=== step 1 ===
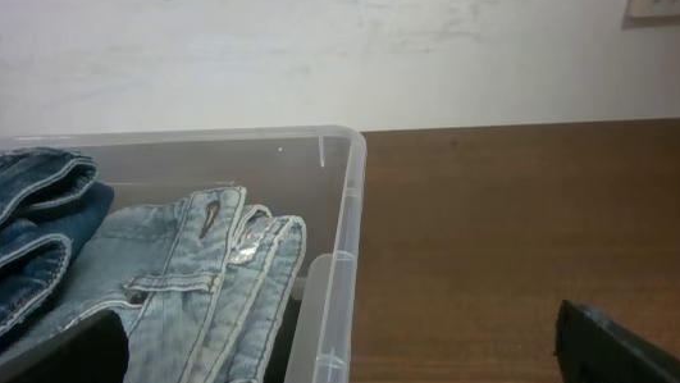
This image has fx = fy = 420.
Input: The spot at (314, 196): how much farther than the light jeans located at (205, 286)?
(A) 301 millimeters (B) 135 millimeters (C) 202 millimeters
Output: B
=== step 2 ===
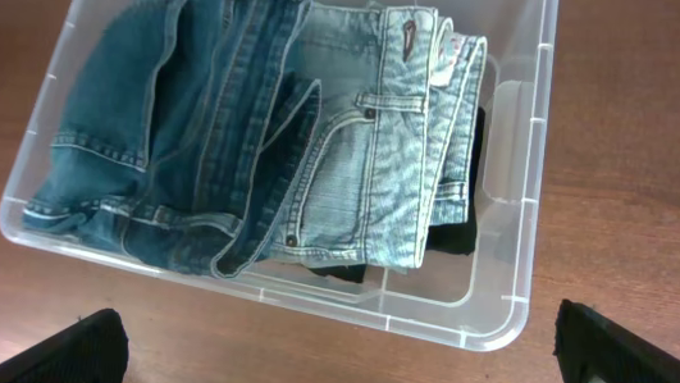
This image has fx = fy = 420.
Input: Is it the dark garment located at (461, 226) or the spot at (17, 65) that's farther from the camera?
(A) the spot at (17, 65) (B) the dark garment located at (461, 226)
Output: A
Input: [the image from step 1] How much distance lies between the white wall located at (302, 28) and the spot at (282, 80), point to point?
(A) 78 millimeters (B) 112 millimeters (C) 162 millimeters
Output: A
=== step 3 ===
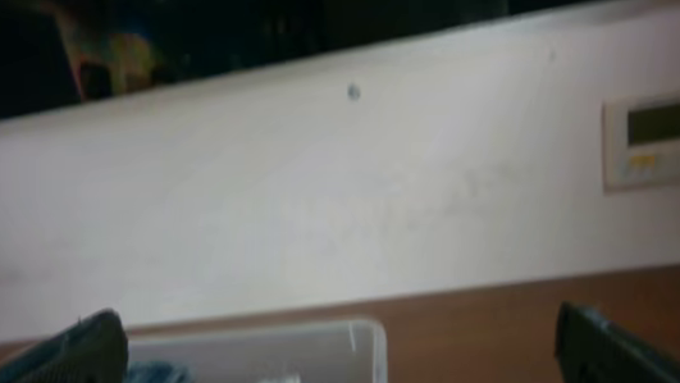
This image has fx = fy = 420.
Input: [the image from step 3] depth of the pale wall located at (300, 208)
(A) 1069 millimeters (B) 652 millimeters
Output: B
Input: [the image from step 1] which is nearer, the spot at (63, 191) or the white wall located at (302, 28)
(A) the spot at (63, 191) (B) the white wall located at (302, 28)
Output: A
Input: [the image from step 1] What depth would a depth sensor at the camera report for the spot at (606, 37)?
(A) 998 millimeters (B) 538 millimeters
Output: B
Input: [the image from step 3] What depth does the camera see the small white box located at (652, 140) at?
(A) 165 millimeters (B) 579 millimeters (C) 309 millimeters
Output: B
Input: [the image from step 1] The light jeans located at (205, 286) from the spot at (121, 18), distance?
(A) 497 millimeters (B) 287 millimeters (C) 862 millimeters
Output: A
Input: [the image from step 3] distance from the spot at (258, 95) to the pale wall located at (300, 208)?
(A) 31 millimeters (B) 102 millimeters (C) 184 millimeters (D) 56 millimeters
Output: C
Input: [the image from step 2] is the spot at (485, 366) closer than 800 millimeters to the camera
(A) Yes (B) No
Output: A
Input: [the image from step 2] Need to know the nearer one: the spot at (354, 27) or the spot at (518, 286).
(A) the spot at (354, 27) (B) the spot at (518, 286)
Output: B
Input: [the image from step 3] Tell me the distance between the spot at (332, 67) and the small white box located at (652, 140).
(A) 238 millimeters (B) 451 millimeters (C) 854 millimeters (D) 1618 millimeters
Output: B
